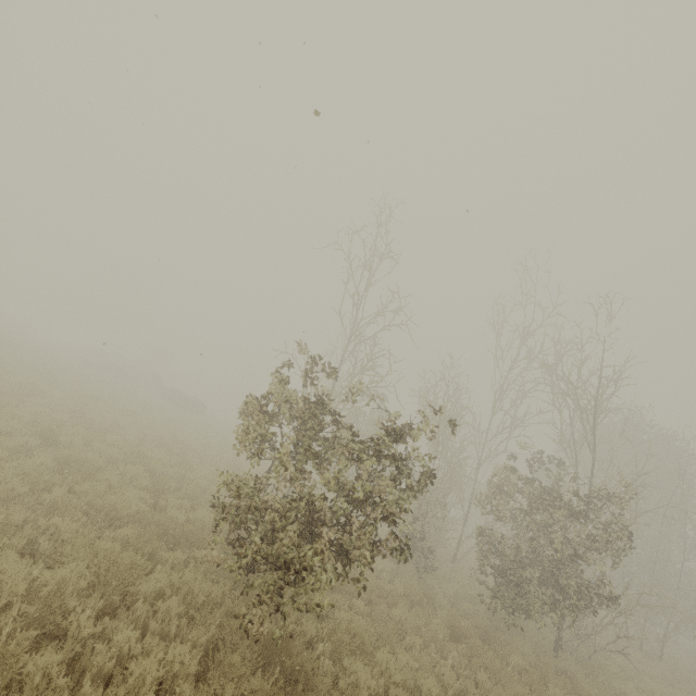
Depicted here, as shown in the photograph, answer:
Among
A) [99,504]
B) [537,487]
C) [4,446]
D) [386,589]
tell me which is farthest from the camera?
[537,487]

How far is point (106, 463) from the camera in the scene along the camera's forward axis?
1033 centimetres

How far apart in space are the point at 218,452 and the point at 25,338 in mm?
23621

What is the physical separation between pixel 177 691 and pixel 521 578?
1059cm

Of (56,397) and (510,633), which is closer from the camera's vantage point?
(510,633)

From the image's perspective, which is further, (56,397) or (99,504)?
(56,397)

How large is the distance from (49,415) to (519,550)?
16.3 m

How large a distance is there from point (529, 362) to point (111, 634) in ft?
60.3

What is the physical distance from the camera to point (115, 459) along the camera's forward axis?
10.4 m

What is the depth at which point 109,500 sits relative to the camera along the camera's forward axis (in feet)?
23.7

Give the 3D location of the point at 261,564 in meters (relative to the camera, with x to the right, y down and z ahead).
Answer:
(-1.33, 3.34, 5.35)

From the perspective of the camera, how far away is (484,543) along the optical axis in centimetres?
1158

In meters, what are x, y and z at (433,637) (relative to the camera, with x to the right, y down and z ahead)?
(2.16, 7.35, 8.82)

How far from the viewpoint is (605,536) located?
9508mm

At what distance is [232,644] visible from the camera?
5.12 meters

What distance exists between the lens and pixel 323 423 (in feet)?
23.0

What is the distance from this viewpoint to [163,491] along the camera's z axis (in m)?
9.74

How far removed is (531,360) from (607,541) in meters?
8.57

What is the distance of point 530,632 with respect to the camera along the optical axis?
11125 millimetres

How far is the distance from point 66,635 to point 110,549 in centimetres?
115

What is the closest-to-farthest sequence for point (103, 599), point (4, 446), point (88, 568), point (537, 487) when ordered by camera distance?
point (103, 599) < point (88, 568) < point (4, 446) < point (537, 487)
